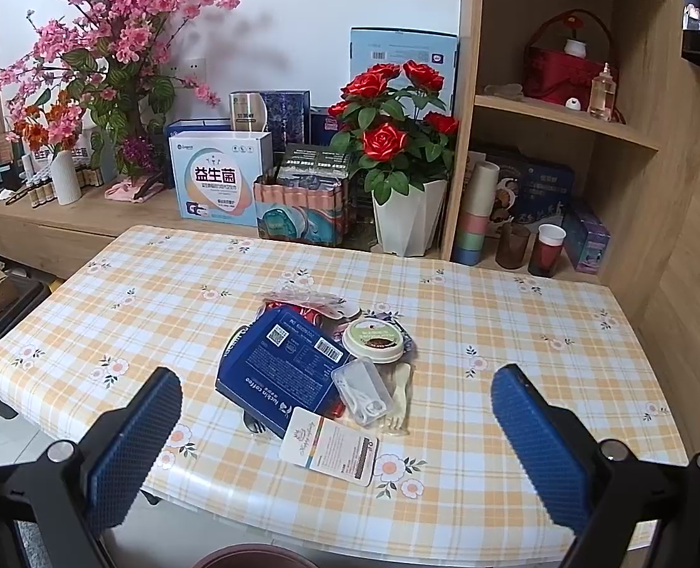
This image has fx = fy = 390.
[request] Is the separation between the spot at pixel <226, 199> and the camera under 20 inches? Yes or no?
[reply] No.
[request] In the actual world, the spot at pixel <516, 543> is how far from the spot at pixel <100, 88>?
[reply] 53.8 inches.
[request] Depth estimate for the spot at pixel <516, 543>, please.
[reply] 13.3 inches.
[request] For this image, is the camera closer to the spot at pixel <561, 35> or not, when compared with the spot at pixel <483, 141>? Yes or no?
[reply] Yes.
[request] From where this photo was taken, how far away is the spot at pixel <342, 257>?
[reply] 31.9 inches.
[request] Range to the spot at pixel <190, 262>?
[reply] 30.4 inches.
